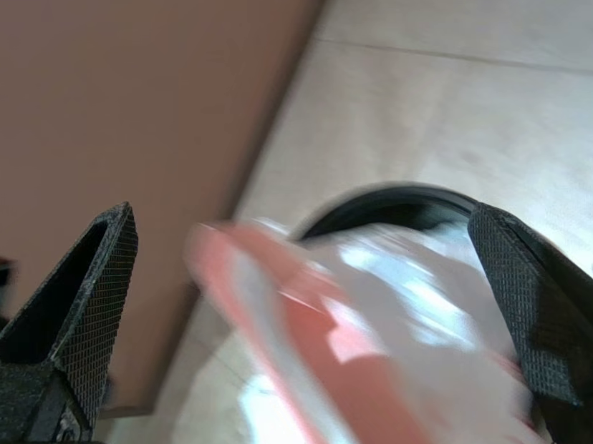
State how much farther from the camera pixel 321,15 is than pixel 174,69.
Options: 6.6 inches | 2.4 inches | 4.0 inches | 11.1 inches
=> 6.6 inches
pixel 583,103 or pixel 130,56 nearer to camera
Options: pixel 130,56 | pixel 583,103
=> pixel 583,103
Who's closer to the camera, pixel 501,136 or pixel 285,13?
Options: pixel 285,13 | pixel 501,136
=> pixel 501,136
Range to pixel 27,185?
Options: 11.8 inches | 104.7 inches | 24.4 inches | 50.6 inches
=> 24.4 inches
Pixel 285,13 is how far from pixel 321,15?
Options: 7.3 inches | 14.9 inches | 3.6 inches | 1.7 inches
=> 3.6 inches
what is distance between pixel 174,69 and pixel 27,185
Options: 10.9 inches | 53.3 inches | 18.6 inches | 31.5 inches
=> 10.9 inches
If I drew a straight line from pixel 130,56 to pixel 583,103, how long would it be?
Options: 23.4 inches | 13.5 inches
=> 23.4 inches
